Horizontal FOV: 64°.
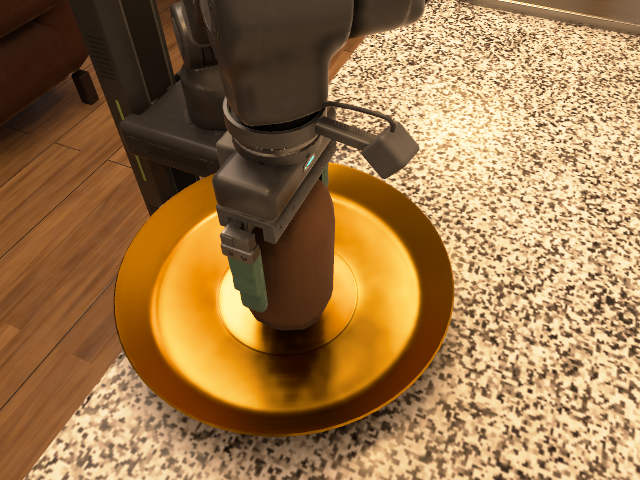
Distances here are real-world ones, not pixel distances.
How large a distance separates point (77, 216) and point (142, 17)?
109.6 centimetres

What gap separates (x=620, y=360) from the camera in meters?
0.507

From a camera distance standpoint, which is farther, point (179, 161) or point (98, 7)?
point (179, 161)

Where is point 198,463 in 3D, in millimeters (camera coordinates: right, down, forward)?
(-106, 195, 444)

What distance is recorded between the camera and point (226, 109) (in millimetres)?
335

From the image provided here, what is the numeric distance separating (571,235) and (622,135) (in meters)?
0.234

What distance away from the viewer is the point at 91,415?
1.549 ft

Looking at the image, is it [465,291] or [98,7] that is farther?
[98,7]

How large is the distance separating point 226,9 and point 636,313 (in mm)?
518

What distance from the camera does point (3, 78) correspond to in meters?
1.868

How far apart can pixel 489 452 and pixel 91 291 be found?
1.528 meters

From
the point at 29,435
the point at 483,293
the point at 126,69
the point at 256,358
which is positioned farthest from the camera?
the point at 29,435

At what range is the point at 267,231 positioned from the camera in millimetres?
353

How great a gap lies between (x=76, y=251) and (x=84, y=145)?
1.968ft

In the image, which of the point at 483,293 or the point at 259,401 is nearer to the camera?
the point at 259,401

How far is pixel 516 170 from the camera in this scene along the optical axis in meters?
0.688

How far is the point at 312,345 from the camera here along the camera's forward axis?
0.510 metres

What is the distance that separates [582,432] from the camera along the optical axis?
46.1 centimetres

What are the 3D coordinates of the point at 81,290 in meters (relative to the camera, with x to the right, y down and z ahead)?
(-0.789, 0.167, 1.684)

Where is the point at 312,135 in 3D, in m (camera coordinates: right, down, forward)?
(-0.005, -0.068, 0.332)

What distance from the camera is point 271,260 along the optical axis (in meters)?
0.406

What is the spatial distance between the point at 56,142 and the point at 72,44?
41.2 centimetres

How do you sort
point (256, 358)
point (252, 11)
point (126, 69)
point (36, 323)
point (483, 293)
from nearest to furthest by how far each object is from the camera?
point (252, 11)
point (256, 358)
point (483, 293)
point (126, 69)
point (36, 323)
